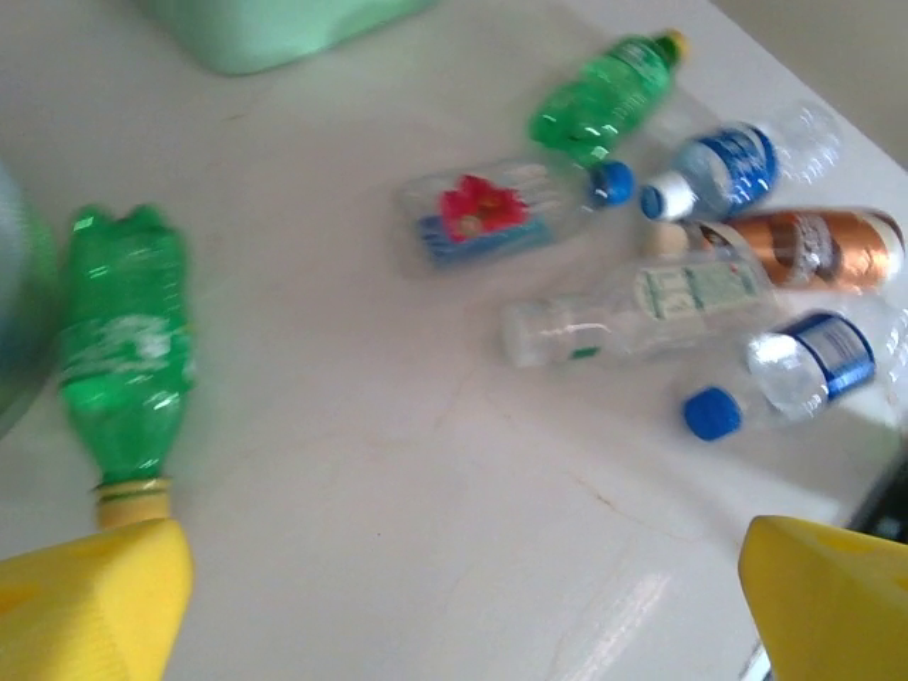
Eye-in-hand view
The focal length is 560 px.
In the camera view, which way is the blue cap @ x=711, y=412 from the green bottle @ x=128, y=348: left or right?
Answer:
right
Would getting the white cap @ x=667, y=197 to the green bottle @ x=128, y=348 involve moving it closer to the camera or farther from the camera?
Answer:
closer
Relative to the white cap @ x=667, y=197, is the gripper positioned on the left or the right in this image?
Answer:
left
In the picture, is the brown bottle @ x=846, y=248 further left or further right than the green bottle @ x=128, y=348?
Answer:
right
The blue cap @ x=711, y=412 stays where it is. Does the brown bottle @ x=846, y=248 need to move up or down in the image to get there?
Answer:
down
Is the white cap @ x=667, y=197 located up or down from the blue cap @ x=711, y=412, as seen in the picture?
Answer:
up
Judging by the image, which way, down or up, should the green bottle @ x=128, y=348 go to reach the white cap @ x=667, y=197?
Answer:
up
